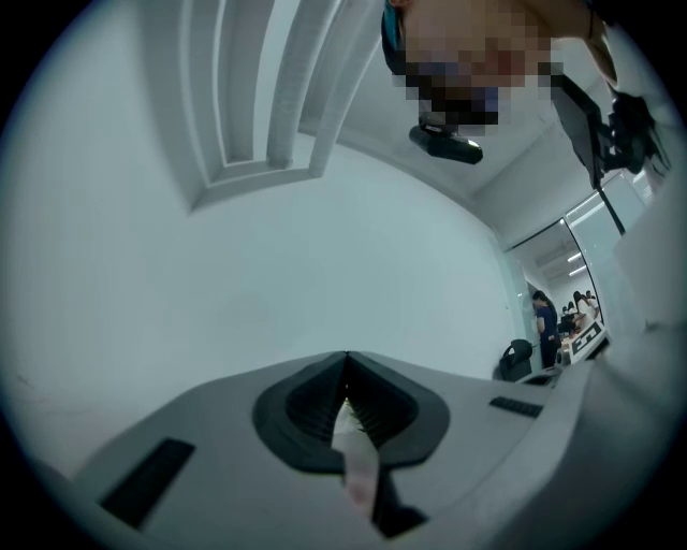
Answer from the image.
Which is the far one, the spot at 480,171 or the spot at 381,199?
The spot at 480,171

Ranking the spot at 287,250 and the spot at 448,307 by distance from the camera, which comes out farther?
The spot at 448,307

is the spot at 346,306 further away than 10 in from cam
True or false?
True

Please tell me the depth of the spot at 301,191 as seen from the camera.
28.1 in

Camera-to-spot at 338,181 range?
33.3 in

